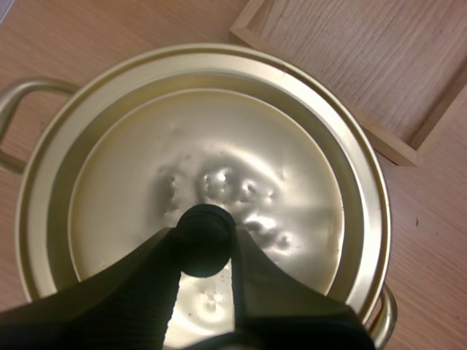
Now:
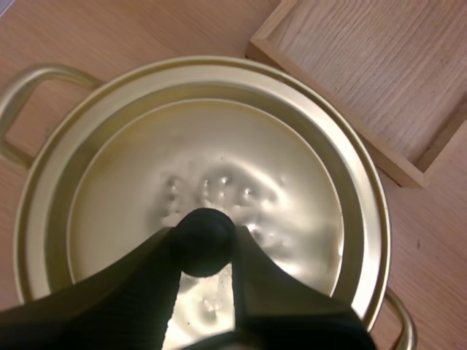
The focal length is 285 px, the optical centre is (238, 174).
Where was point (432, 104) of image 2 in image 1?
[426, 78]
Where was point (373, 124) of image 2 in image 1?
[363, 103]
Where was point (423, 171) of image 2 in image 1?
[416, 149]
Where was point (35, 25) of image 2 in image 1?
[27, 35]
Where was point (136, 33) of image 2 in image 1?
[122, 33]
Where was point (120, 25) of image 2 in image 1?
[105, 26]
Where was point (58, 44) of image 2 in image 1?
[49, 51]
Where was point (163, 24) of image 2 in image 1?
[147, 21]
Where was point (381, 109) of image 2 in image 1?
[372, 88]
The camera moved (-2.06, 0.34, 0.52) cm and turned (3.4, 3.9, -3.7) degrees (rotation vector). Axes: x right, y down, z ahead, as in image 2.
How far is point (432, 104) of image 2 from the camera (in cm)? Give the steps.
In image 1: (426, 78)
Lens distortion: small
With the camera's turn undone = (426, 78) rotated by (-3.4, -3.9, 3.7) degrees = (401, 111)
Shift in x = 401 - 432 = -31 px
Pixels from centre = 401 - 238 = 163 px
Depth = (focal length * move right - pixels from centre * move ahead) / shift = (285 * (-2.06) - 163 * 0.52) / (-31) = (-587.1 - 84.76) / (-31) = -671.86 / (-31) = 21.7 cm
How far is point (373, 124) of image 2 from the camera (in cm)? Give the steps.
In image 1: (363, 103)
Lens distortion: small
With the camera's turn undone = (363, 103) rotated by (-3.4, -3.9, 3.7) degrees = (343, 130)
Shift in x = 343 - 373 = -30 px
Pixels from centre = 343 - 238 = 105 px
Depth = (focal length * move right - pixels from centre * move ahead) / shift = (285 * (-2.06) - 105 * 0.52) / (-30) = (-587.1 - 54.6) / (-30) = -641.7 / (-30) = 21.4 cm
